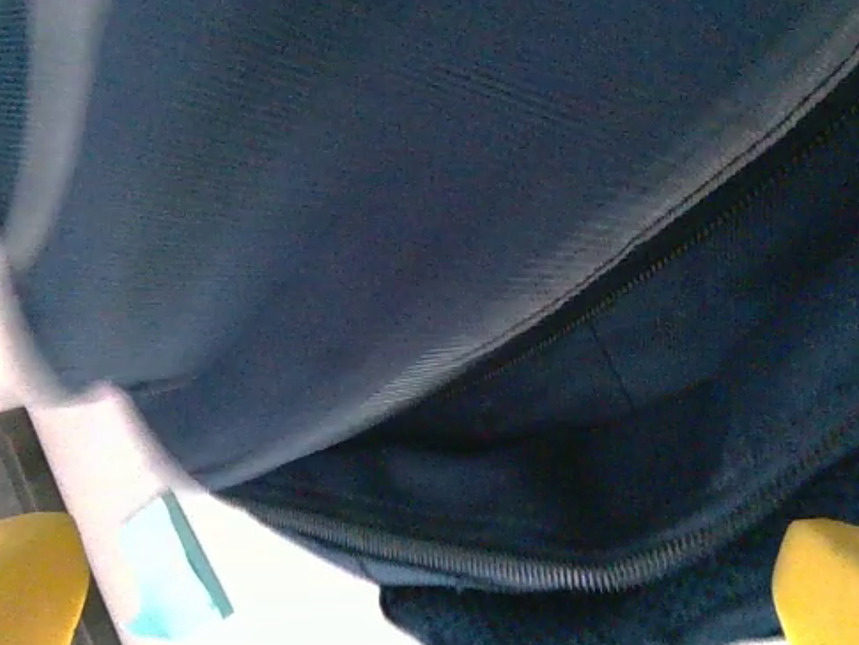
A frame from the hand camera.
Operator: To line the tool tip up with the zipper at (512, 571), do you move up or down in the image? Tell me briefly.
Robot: Looks like down.
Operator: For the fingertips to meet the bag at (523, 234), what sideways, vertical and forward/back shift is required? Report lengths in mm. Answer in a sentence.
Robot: Shift 16 mm to the right, 28 mm up and 46 mm forward.
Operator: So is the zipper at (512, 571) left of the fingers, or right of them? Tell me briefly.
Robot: Right.
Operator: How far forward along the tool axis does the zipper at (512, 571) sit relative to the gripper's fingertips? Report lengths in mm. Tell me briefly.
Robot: 33 mm or so.
